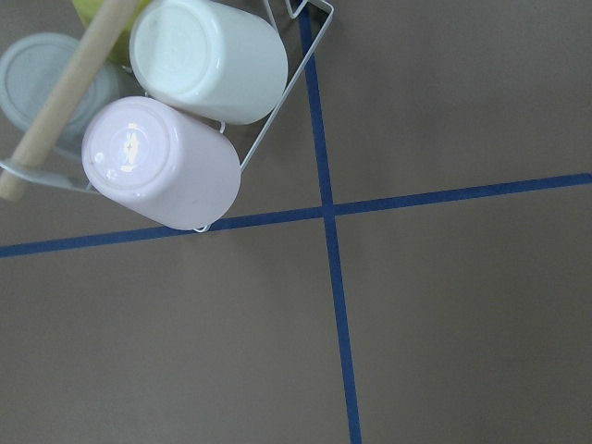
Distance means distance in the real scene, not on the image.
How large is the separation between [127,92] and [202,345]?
0.762 ft

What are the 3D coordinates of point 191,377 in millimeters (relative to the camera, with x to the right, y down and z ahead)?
(-94, 138, 387)

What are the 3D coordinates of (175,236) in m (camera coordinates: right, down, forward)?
(-0.109, 0.011, 0.388)

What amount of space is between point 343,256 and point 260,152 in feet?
0.393

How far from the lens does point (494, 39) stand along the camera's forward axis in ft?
1.256

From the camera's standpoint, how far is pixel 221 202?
0.267m

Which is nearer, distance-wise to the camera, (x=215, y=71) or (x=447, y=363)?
(x=215, y=71)

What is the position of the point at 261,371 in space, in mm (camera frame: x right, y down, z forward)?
(-32, 132, 386)

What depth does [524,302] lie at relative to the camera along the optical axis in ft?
1.254

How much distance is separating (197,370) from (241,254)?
11.2cm

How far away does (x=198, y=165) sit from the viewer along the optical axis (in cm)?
23.4

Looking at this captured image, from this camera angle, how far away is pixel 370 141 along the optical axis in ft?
1.260

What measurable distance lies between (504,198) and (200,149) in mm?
280

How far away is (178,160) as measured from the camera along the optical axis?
0.725 feet

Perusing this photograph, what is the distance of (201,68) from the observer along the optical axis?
22.4cm

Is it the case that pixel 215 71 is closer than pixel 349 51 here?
Yes

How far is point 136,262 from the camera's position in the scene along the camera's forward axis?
0.388 meters

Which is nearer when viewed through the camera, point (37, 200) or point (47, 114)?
point (47, 114)

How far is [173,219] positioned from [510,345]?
31.3 cm

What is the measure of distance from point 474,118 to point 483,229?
0.099m

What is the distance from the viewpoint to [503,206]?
383mm
